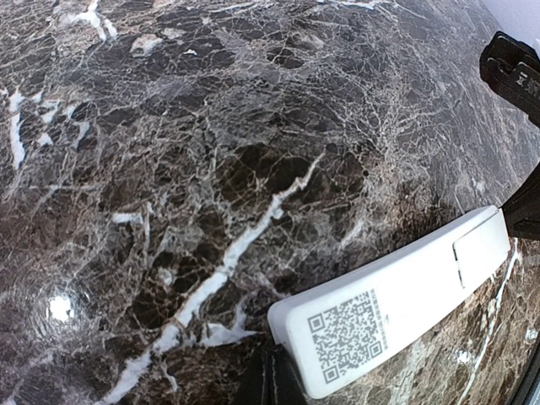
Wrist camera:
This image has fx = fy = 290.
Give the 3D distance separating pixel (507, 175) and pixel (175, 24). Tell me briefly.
Pixel (507, 175) and pixel (175, 24) sit about 27 centimetres from each other.
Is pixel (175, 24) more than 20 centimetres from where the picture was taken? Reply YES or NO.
NO
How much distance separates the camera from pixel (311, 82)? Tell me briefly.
From the lens, pixel (311, 82) is about 14 centimetres away.
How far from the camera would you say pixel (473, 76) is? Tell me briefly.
In camera coordinates, pixel (473, 76) has a depth of 21 centimetres.
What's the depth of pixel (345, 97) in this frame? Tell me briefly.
Pixel (345, 97) has a depth from the camera of 14 centimetres.
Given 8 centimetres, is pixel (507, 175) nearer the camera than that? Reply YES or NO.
NO
